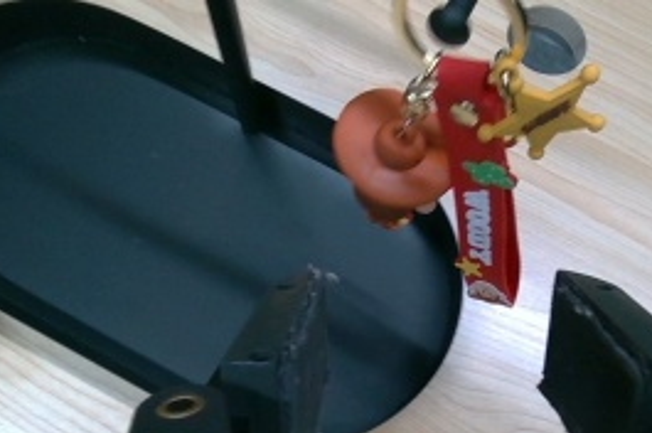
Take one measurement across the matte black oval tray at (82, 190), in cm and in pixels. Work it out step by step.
True span ~ 15.0 cm
Opposite edges: (91, 357), (238, 81)
Span in the image = sqrt((238 - 91)**2 + (357 - 81)**2) = 313 px
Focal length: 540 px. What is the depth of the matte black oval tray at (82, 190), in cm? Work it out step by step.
Distance = focal length * true span / span in the image = 540 * 15.0 / 313 = 25.9 cm
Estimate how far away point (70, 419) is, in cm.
25.0
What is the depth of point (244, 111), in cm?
27.2
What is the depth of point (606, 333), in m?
0.086
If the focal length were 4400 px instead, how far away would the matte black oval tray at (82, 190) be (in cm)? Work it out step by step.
Distance = focal length * true span / span in the image = 4400 * 15.0 / 313 = 210.9 cm
